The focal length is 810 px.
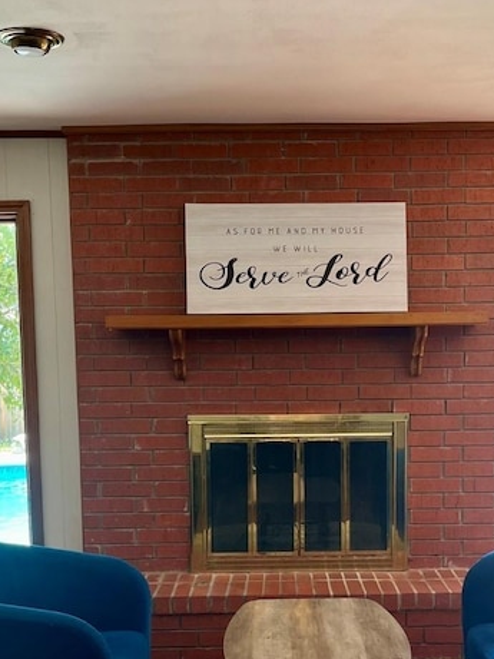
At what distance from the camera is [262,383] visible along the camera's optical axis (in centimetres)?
394

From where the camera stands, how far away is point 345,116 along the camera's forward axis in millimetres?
3793

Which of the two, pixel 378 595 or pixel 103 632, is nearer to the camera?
pixel 103 632

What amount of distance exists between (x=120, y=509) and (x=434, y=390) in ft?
5.37

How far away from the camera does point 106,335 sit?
3.95 meters

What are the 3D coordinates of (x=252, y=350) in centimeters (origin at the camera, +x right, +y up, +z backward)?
(3, -11, -394)

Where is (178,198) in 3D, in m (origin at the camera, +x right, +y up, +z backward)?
(-0.32, 0.61, -3.95)

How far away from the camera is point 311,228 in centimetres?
386

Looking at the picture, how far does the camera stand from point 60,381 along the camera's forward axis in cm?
403

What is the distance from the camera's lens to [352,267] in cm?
384

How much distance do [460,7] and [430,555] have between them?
2.47 meters

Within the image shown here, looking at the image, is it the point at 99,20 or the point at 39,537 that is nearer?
the point at 99,20

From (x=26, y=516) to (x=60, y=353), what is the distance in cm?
87

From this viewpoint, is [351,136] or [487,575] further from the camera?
[351,136]

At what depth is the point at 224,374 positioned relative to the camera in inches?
156

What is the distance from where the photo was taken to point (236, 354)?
3.95 meters

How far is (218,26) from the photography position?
8.82ft

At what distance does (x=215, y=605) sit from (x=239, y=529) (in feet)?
1.54

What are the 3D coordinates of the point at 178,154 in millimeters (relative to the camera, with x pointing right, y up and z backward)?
(-319, 810, -3949)

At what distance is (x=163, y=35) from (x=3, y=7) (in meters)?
0.49

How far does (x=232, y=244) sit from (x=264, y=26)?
4.28 feet
